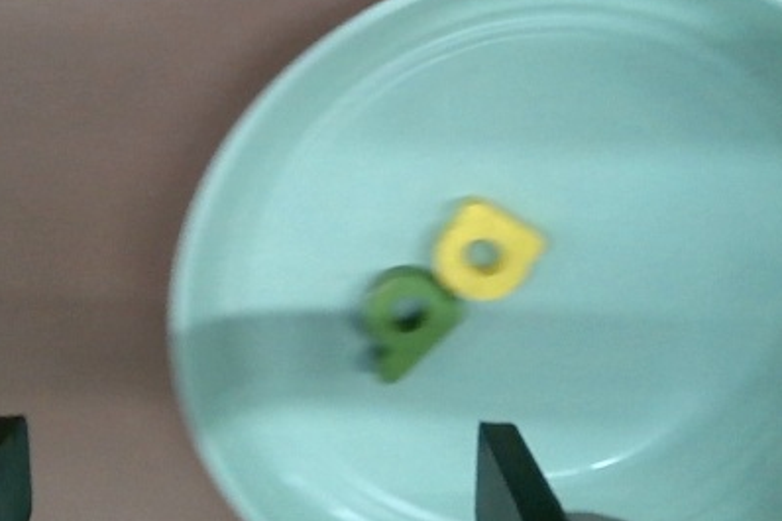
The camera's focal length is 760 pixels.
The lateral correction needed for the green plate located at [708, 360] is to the right.
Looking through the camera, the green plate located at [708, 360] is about 22 cm away.
